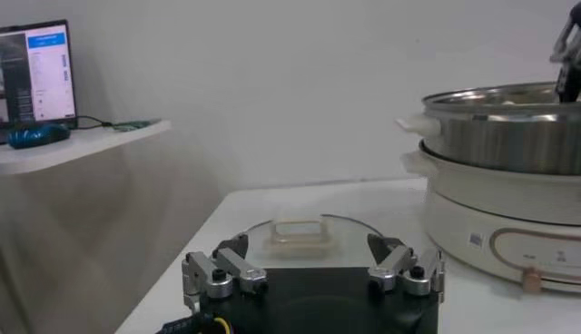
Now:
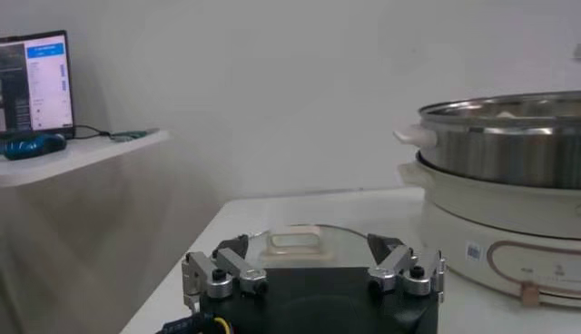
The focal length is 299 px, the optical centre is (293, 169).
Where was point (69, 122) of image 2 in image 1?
[71, 112]
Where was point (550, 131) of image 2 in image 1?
[554, 117]
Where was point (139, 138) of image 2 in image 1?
[142, 128]
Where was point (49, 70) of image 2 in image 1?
[51, 60]
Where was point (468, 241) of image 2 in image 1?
[471, 229]
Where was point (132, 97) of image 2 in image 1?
[134, 87]
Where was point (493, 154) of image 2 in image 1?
[497, 142]
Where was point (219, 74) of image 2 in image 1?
[221, 64]
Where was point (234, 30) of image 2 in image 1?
[236, 19]
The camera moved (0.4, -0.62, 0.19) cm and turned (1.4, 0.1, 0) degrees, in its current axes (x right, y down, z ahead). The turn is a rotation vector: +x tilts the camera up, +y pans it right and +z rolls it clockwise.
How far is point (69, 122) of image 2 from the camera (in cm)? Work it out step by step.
In image 1: (71, 112)
Lens distortion: small
Corrected for the turn = (71, 112) rotated by (-1.4, -0.1, 0) degrees = (71, 119)
Disparity in y = 119 - 122 = -3 px, too small to triangulate
Depth ≈ 71.1 cm
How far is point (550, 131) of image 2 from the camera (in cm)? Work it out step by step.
In image 1: (554, 117)
Lens distortion: small
Corrected for the turn = (554, 117) rotated by (-1.4, -0.1, 0) degrees = (552, 125)
Disparity in y = 125 - 131 = -6 px, too small to triangulate
Depth ≈ 28.8 cm
